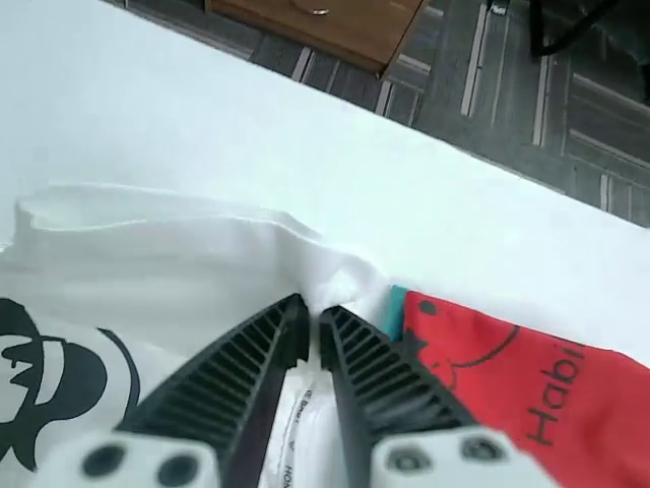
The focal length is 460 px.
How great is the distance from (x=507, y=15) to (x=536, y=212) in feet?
5.025

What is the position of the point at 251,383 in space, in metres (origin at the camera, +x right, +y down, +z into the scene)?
(-0.018, 0.030, 0.097)

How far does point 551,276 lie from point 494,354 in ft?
0.346

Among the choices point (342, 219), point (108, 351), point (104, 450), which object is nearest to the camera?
point (104, 450)

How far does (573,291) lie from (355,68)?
44.58 inches

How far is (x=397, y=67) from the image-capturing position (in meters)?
1.362

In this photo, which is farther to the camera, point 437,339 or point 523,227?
point 523,227

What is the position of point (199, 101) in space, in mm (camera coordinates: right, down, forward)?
(-87, -93, 299)

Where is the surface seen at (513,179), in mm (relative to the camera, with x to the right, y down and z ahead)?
(135, -49, 345)

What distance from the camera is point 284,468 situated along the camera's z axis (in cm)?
24.1

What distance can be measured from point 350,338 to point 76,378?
0.593 ft

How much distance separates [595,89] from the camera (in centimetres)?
156.6

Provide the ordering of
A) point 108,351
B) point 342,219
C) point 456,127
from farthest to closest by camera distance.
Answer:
1. point 456,127
2. point 342,219
3. point 108,351

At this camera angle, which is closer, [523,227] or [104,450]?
[104,450]

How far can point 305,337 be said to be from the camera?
0.134m

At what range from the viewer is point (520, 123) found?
1.420 m

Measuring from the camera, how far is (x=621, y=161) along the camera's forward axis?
58.26 inches

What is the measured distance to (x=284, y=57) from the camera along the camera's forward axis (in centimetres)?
125.3

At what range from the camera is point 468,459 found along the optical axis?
0.073m

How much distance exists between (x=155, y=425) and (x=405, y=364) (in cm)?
5.3

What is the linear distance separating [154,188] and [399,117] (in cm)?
110.9

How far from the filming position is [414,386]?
0.312 feet

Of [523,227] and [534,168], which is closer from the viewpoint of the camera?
[523,227]
